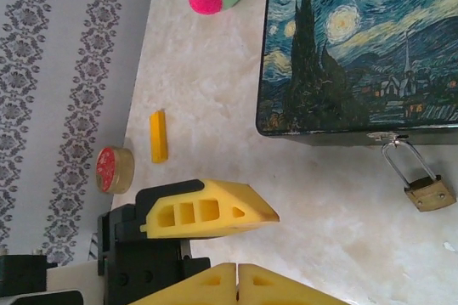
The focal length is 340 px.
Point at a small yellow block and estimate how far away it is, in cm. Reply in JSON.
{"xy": [158, 127], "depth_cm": 59.5}
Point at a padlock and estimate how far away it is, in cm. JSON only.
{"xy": [428, 193], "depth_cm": 26.7}
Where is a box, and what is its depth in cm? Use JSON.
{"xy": [384, 38], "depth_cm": 24.3}
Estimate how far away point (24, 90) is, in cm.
63.6
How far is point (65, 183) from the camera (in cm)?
71.1
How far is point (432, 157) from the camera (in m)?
0.29
